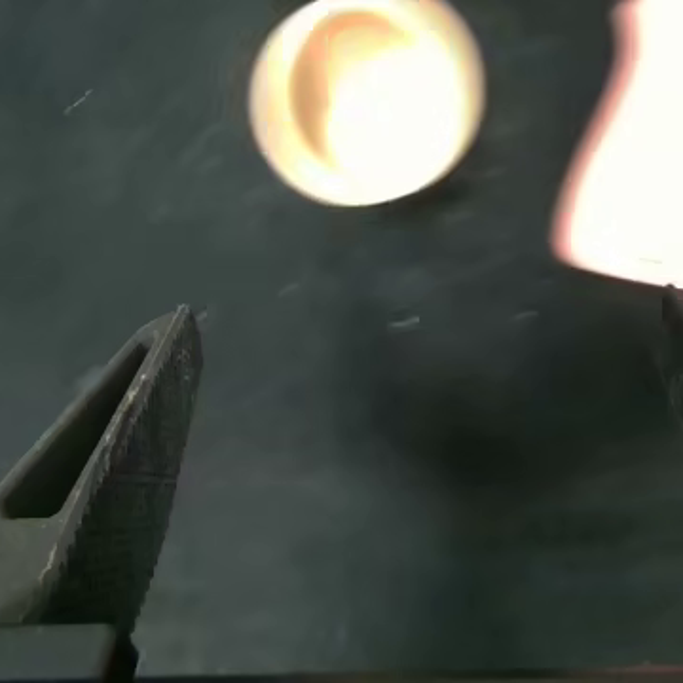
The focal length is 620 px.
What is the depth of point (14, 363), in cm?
23.0
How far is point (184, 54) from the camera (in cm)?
19.6
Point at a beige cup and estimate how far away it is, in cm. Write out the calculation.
Position in the image: (370, 82)
Endpoints: (251, 102), (482, 102)
Size in pixels = 482 − 251 = 231 px
Real size ≈ 7.6 cm
Distance from the camera = focal length × real size ÷ size in pixels = 620 × 7.6 ÷ 231 = 20.4 cm
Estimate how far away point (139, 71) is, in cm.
19.8
